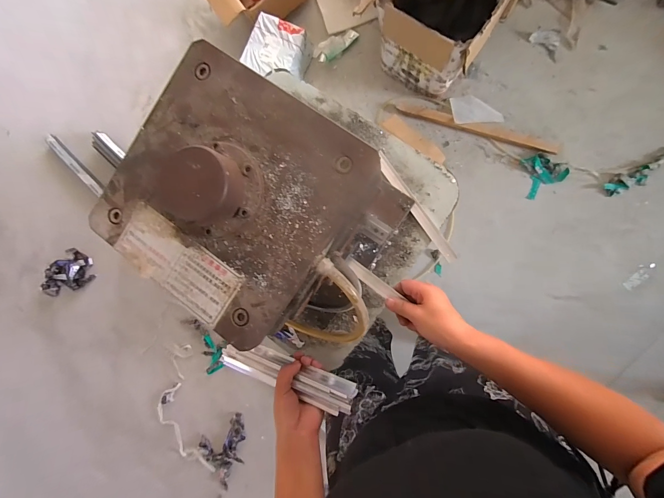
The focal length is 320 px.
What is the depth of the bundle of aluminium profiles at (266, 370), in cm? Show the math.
Edges: (222, 349), (352, 402)
True size ≈ 22.2 cm
Size in pixels = √((352 − 222)² + (402 − 349)²) = 140 px
Distance = focal length × true size / size in pixels = 320 × 22.2 / 140 = 50.7 cm
